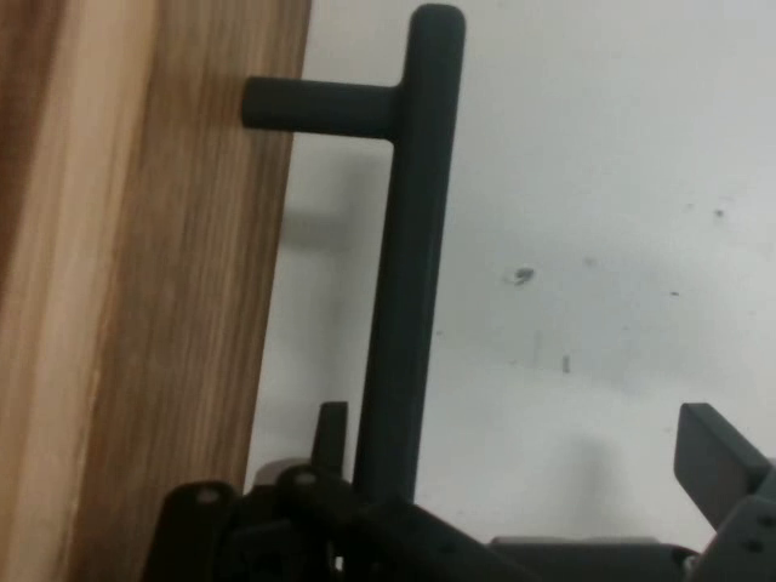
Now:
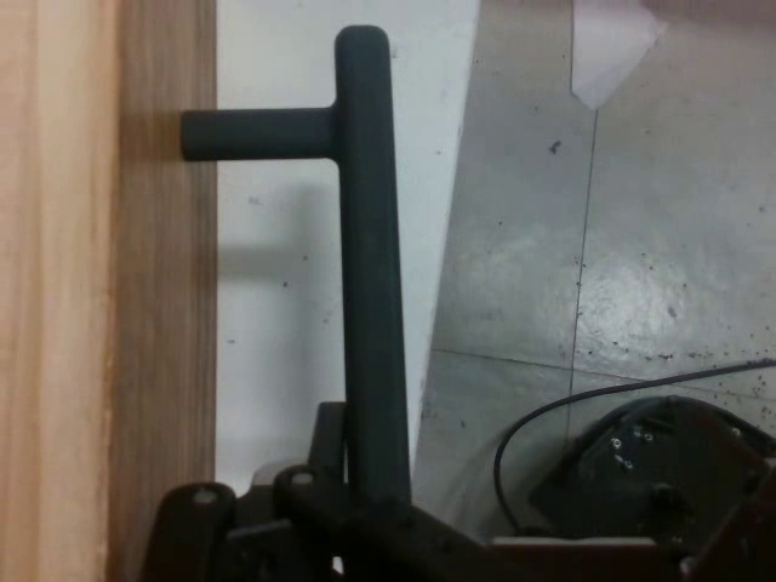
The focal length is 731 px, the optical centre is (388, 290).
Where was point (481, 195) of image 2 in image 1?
out of view
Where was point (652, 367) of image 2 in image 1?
out of view
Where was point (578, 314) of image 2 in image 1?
out of view
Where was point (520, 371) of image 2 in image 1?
out of view
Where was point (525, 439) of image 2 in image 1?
out of view
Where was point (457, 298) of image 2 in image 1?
out of view
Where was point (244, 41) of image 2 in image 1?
out of view
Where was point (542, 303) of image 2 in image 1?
out of view
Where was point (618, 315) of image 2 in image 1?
out of view
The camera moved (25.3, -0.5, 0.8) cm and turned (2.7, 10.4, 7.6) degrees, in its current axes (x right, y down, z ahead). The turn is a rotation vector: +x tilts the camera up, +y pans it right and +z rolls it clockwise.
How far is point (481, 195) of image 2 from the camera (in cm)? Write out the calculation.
In image 1: out of view, so can't triangulate
Depth ≈ 85.4 cm
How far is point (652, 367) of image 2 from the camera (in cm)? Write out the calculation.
In image 1: out of view, so can't triangulate
Depth ≈ 82.6 cm
